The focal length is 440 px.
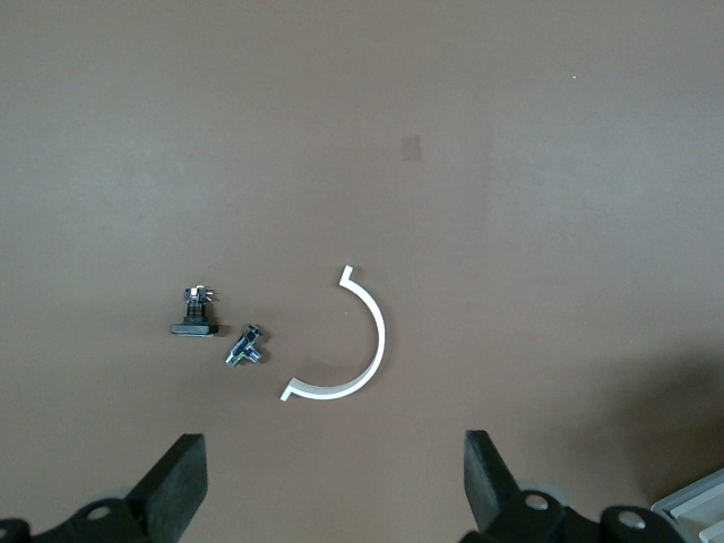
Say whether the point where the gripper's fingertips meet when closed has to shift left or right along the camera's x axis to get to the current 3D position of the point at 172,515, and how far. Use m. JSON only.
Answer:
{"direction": "left", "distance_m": 0.045}

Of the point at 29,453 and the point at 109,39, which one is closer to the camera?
the point at 109,39

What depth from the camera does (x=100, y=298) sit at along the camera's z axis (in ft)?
1.888

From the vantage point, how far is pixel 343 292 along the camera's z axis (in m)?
0.562

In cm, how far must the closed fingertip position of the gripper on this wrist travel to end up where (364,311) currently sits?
40.0

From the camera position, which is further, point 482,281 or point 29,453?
point 29,453

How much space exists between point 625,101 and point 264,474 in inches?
26.11

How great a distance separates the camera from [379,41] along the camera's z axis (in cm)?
52.7

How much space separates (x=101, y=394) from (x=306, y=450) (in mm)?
288

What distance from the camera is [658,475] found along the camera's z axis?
573 millimetres

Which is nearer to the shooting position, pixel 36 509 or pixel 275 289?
pixel 275 289

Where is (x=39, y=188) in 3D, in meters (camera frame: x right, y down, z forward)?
(-0.423, -0.114, 0.563)

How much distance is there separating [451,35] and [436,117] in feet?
0.318

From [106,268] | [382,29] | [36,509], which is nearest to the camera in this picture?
[382,29]

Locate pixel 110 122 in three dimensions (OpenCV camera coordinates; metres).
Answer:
(-0.323, -0.195, 0.550)

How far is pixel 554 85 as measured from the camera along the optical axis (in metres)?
0.525

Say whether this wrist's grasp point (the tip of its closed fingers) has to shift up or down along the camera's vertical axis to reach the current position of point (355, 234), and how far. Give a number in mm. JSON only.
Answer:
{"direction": "up", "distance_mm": 115}

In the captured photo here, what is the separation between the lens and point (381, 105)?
1.755 ft

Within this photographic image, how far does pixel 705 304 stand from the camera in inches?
21.52

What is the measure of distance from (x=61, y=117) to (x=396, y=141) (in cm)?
42.6

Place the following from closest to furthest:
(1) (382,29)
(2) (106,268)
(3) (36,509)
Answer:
(1) (382,29), (2) (106,268), (3) (36,509)

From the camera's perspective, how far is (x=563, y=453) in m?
0.575

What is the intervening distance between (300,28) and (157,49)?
0.588 ft

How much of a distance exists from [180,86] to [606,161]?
53.4 centimetres

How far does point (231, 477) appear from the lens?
596 millimetres

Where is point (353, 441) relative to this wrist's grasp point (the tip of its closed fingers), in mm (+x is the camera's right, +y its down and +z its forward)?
(-6, 158, 420)

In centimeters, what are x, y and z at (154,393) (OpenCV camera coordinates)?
(-28.4, 15.7, 58.7)
